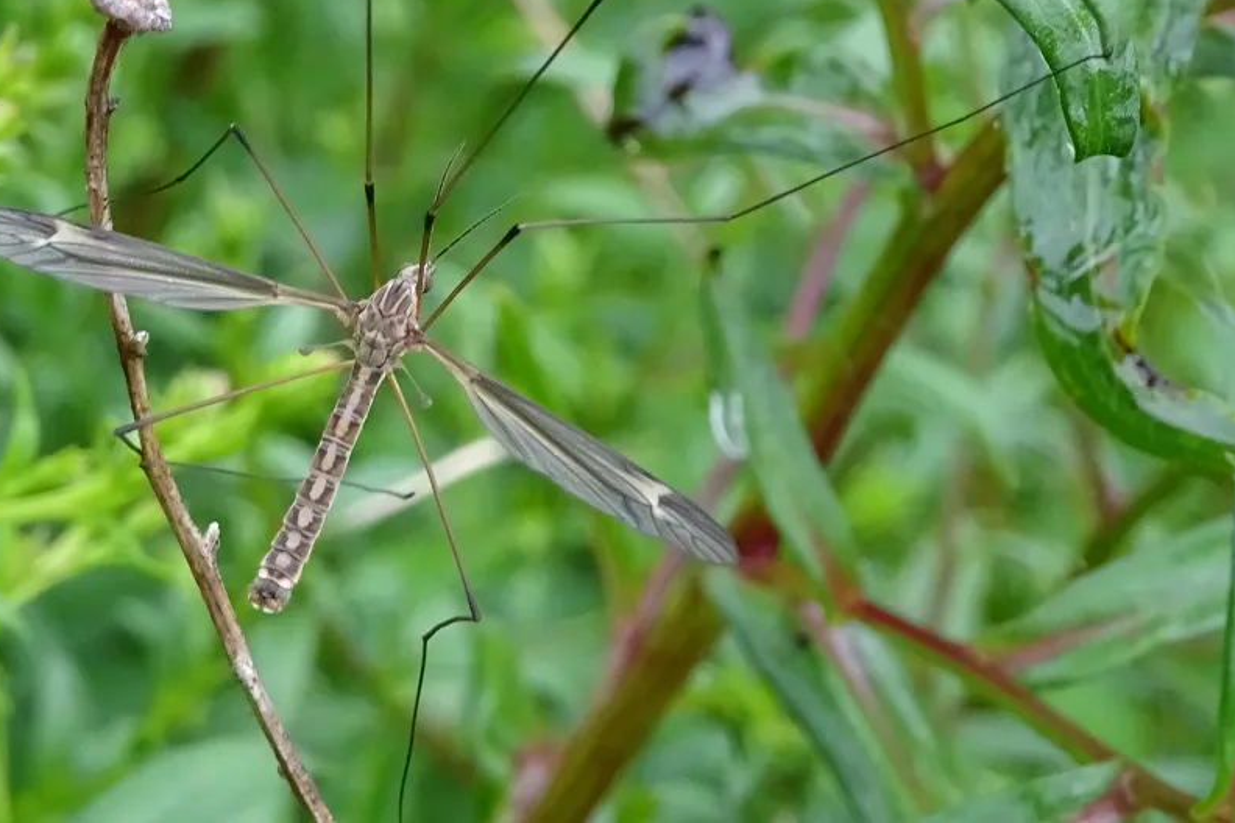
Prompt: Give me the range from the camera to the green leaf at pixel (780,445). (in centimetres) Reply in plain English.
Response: The range from the camera to the green leaf at pixel (780,445) is 11.0 cm.

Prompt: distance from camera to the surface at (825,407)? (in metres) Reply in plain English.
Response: The surface at (825,407) lies at roughly 0.113 m from the camera.

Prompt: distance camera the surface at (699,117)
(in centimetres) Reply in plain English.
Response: The z-distance from the camera to the surface at (699,117) is 11.6 cm.

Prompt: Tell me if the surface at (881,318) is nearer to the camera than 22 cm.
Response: Yes.

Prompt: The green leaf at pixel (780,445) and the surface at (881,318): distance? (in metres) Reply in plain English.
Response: The Euclidean distance from the green leaf at pixel (780,445) to the surface at (881,318) measures 0.009 m.

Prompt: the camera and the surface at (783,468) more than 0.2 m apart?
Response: No.

